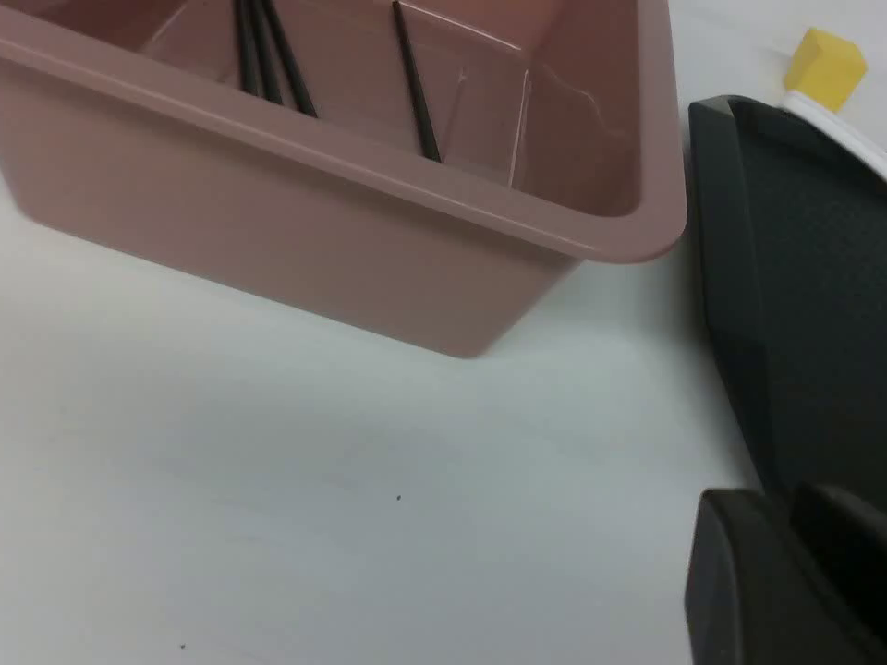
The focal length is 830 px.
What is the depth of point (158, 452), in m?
0.254
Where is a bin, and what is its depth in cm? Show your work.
Pixel: (319, 211)
Edges: (4, 178), (683, 178)
Span in the image = 683 - 4 = 679 px
Real span ~ 22.2 cm
Depth = focal length * real span / span in the image = 830 * 22.2 / 679 = 27.1 cm
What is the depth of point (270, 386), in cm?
28.2
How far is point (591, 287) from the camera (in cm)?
37.2
